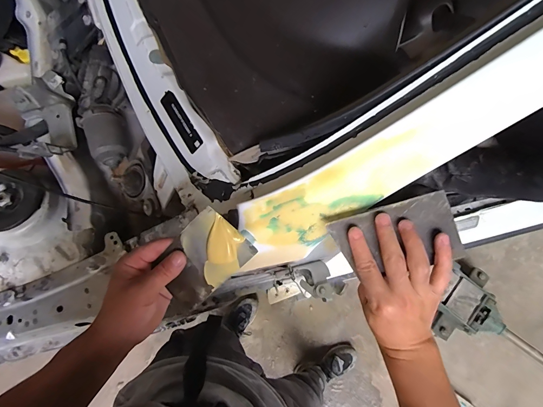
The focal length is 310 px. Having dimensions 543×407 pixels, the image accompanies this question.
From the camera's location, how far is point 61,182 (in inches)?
20.82

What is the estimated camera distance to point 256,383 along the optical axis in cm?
48.5

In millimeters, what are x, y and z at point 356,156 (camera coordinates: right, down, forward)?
(86, -48, 310)

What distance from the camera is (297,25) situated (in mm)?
476

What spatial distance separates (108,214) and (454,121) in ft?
1.85

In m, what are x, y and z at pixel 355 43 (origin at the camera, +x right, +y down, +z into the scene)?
(0.127, -0.241, 0.460)

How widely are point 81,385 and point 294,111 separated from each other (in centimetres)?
39.9

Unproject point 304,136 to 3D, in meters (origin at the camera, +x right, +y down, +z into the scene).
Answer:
(0.039, -0.078, 0.356)

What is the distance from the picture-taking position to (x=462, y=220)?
3.227ft

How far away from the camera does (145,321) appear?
0.32 metres

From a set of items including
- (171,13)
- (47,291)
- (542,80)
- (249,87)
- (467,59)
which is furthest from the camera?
(47,291)

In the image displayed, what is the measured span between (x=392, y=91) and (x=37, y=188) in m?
0.55

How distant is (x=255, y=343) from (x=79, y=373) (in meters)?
1.02

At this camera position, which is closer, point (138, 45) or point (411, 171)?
point (411, 171)

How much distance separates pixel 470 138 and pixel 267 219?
0.22 metres

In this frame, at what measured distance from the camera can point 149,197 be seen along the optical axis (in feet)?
1.60

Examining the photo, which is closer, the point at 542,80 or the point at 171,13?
the point at 542,80

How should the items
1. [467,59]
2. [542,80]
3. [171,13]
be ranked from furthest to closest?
[171,13] → [467,59] → [542,80]

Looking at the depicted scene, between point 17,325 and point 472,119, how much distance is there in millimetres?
695

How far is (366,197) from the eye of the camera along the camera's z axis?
33.3 cm

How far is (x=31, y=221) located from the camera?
0.50m

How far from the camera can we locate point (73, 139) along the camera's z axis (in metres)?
0.51

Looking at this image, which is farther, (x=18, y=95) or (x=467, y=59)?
(x=18, y=95)
